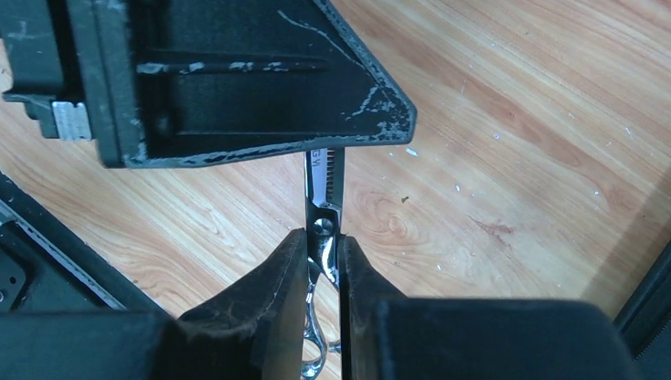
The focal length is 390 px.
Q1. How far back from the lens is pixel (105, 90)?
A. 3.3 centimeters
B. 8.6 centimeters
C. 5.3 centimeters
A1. B

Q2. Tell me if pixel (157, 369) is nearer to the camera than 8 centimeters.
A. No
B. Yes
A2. B

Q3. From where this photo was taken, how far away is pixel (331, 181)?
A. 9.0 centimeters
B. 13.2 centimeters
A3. B

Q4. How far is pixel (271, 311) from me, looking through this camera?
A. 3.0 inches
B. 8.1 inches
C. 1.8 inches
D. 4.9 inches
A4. A

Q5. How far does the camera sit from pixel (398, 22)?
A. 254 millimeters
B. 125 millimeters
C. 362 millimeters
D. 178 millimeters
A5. A

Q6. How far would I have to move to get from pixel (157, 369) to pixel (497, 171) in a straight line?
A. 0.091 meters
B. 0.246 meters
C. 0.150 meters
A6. B

